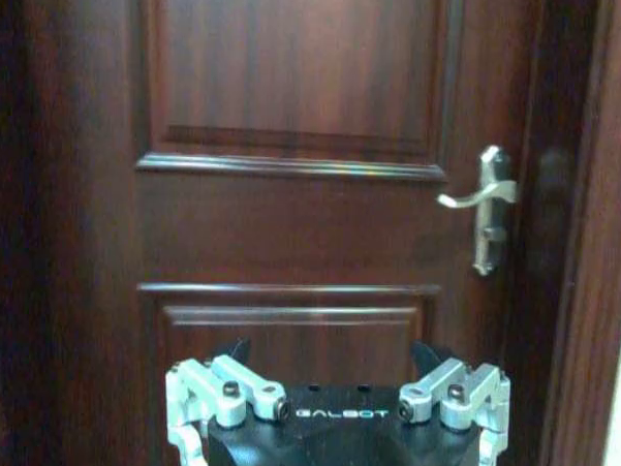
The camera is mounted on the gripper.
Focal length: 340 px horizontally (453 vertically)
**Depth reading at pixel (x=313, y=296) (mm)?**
525 millimeters.

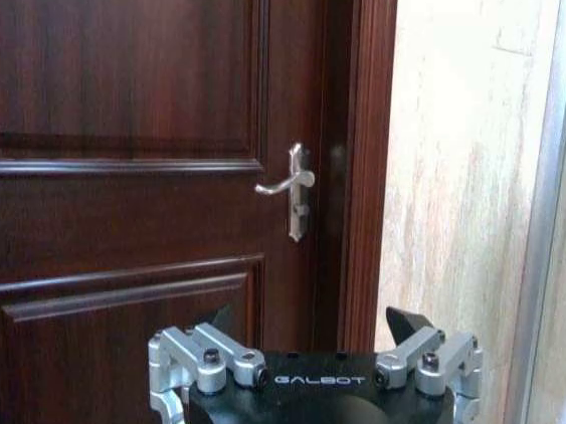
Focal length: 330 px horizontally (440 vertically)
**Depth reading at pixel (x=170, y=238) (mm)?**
611 millimeters.

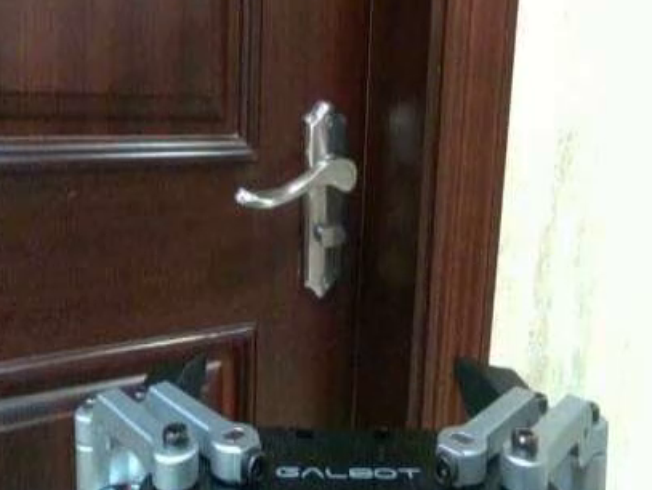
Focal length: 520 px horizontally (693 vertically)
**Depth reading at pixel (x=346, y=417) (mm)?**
623 millimeters.

